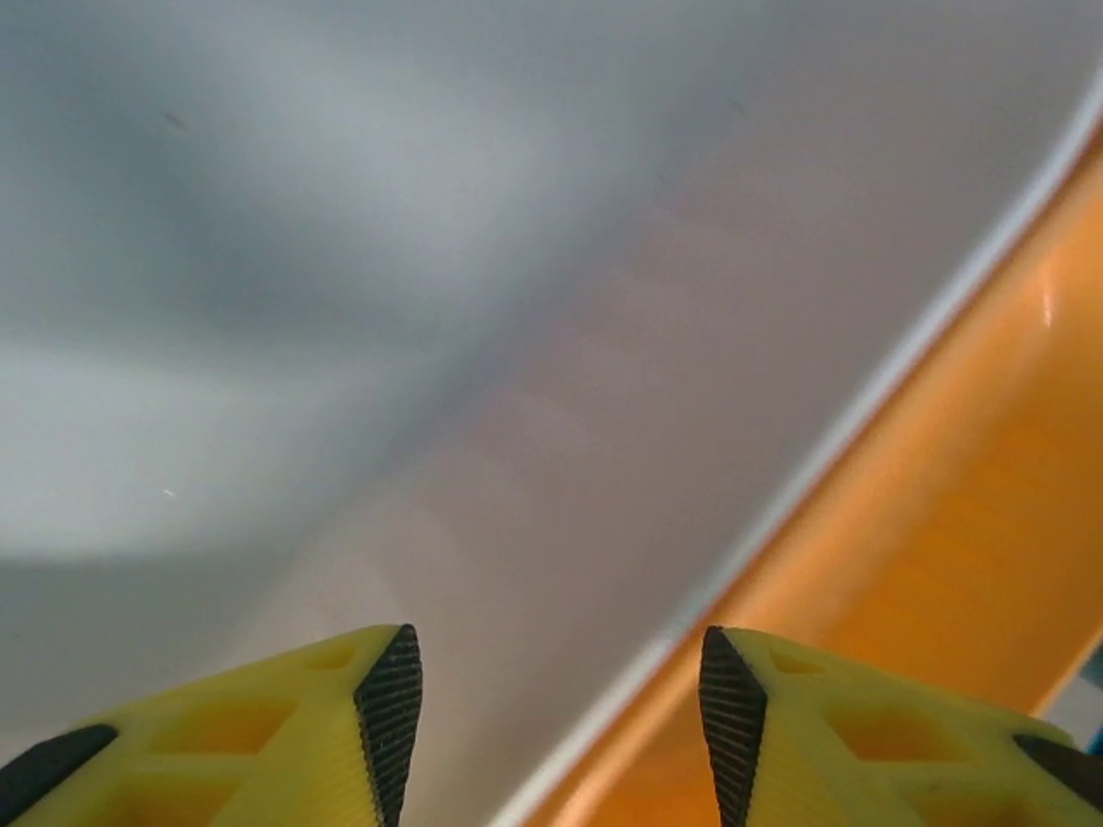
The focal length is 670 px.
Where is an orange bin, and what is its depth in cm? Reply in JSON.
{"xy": [965, 500], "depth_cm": 24.0}
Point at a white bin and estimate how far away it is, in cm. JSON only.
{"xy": [431, 345], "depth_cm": 12.8}
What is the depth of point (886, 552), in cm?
24.1
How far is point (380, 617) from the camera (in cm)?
14.7
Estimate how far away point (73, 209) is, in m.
0.095
